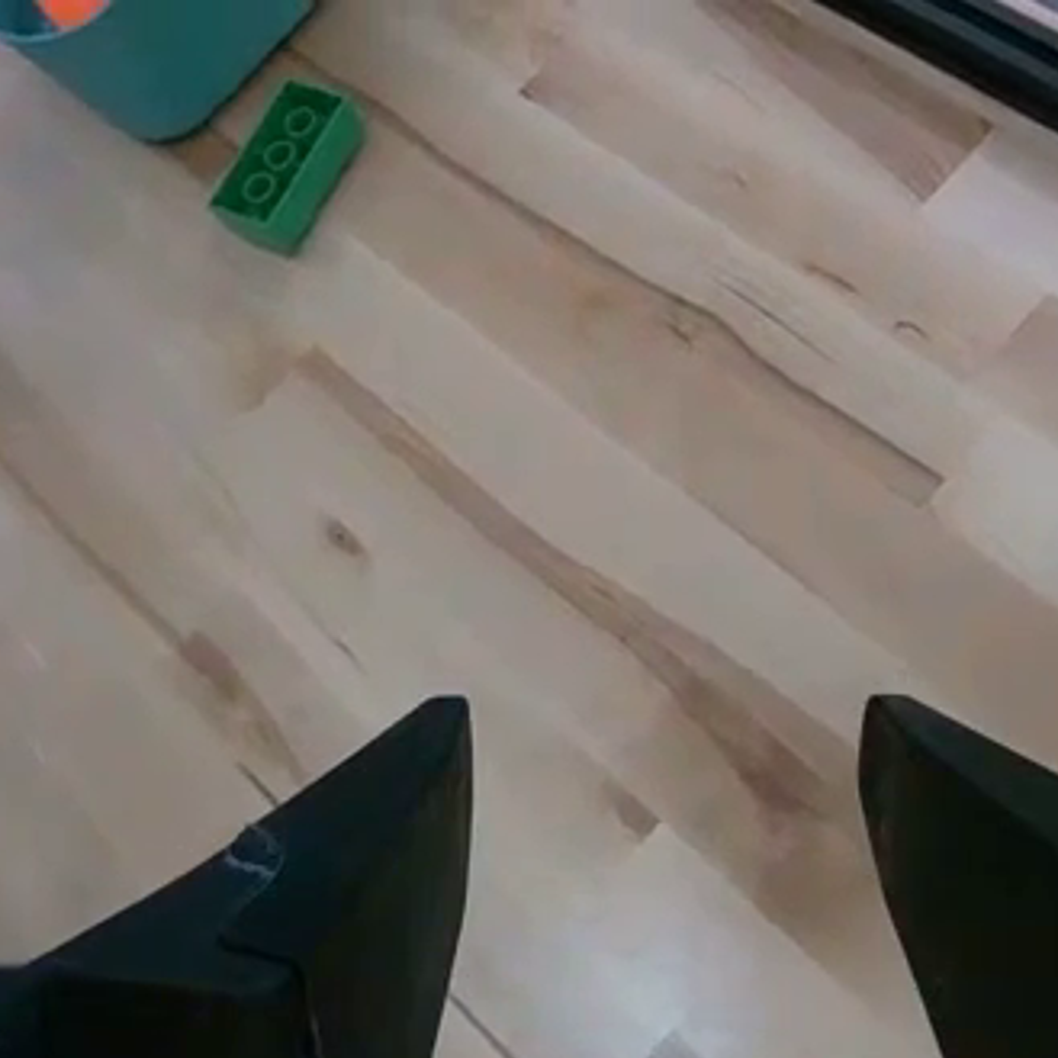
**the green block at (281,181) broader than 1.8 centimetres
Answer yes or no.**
Yes.

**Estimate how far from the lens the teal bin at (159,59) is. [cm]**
40.8 centimetres.

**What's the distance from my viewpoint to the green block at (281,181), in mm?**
415 millimetres.

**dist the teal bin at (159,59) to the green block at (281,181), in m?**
0.066 metres.

